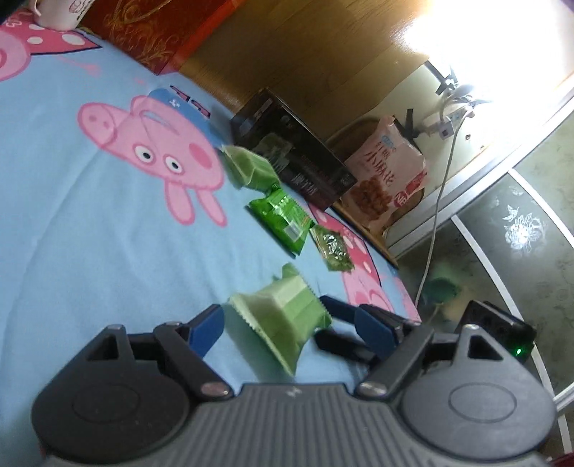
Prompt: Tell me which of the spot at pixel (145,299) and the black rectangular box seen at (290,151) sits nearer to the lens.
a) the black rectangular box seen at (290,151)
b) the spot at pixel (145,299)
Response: b) the spot at pixel (145,299)

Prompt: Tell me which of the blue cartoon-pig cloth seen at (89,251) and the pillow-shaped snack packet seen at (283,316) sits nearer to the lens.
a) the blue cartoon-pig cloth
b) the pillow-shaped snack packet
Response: a) the blue cartoon-pig cloth

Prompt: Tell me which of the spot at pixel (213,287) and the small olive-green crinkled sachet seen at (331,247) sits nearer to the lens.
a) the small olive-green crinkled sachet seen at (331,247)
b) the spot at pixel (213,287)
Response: b) the spot at pixel (213,287)

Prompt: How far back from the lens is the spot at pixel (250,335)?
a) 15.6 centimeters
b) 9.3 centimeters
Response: a) 15.6 centimeters

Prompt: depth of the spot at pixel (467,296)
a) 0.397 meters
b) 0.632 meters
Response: b) 0.632 meters

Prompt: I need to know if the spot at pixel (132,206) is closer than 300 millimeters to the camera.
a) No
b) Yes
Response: b) Yes

